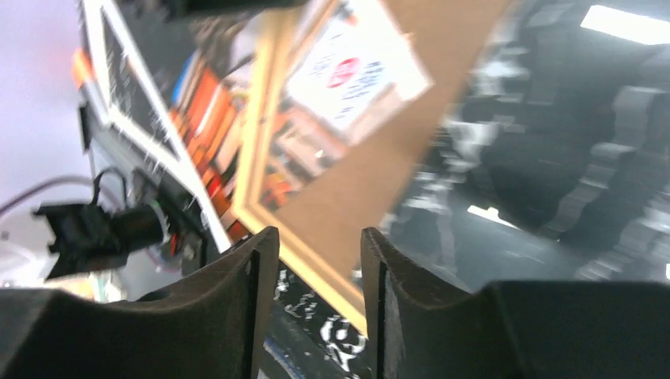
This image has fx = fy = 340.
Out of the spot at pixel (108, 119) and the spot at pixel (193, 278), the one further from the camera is the spot at pixel (108, 119).
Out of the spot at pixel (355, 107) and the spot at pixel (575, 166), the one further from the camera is the spot at pixel (355, 107).
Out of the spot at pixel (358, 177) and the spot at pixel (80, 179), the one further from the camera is the spot at pixel (80, 179).
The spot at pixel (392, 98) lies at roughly 21 cm from the camera.
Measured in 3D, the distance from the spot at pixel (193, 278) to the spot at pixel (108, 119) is 57 cm.
